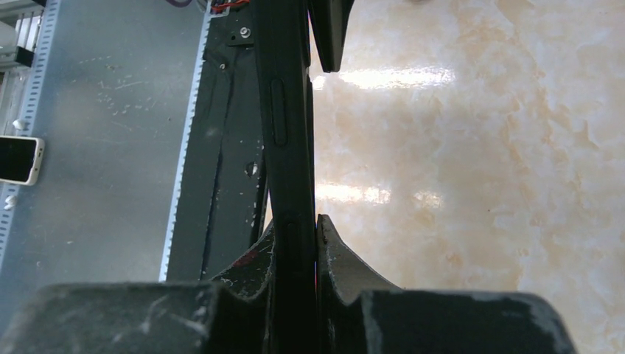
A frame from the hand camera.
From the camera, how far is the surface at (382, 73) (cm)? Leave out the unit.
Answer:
35.3
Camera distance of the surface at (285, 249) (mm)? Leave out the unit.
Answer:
97
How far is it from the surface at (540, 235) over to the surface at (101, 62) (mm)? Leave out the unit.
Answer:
646
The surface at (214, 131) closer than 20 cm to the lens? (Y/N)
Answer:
N
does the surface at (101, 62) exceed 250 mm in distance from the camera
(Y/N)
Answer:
Y
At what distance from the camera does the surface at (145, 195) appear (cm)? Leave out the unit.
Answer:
44.3
